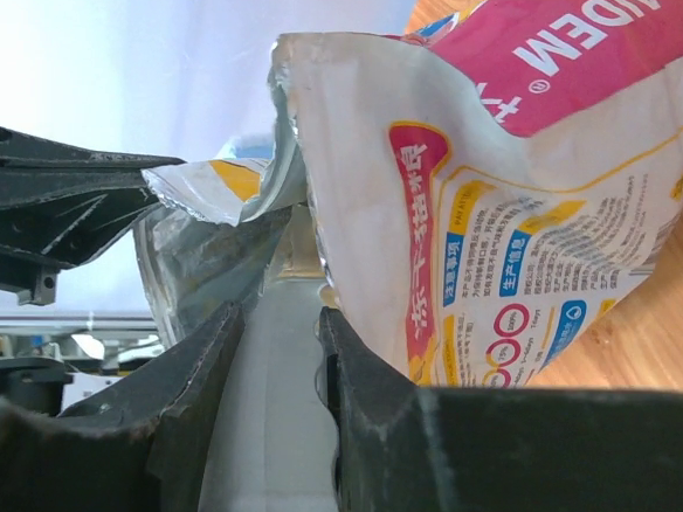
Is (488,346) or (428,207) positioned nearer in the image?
(428,207)

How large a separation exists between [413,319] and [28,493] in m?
0.152

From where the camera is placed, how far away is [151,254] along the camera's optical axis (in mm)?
226

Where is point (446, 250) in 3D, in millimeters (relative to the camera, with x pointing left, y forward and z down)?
(-41, 200, -2)

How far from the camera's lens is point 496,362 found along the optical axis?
0.247 meters

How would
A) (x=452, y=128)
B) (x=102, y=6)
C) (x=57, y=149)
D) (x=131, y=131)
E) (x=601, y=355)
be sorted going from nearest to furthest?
(x=452, y=128)
(x=57, y=149)
(x=601, y=355)
(x=102, y=6)
(x=131, y=131)

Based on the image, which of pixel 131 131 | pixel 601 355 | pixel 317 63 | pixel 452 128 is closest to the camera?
pixel 317 63

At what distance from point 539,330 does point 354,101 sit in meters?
0.158

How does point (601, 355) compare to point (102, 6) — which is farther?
point (102, 6)

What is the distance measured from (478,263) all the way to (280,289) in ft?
0.324

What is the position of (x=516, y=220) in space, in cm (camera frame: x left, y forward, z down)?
(-7.0, 20.7, -1.4)

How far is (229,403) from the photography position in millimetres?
104

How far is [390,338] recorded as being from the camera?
16.1 centimetres

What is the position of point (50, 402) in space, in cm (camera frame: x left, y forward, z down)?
(29.1, 48.0, 14.7)

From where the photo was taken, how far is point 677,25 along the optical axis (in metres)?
0.234

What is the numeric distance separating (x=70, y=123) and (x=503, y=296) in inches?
22.64

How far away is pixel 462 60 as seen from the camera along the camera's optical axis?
0.203m

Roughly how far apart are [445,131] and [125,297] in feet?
2.616

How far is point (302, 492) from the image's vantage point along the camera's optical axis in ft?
0.270

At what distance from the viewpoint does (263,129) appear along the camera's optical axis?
0.683 meters

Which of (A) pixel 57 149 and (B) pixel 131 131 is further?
(B) pixel 131 131

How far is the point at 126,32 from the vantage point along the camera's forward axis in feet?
1.757

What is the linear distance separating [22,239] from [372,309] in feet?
0.538
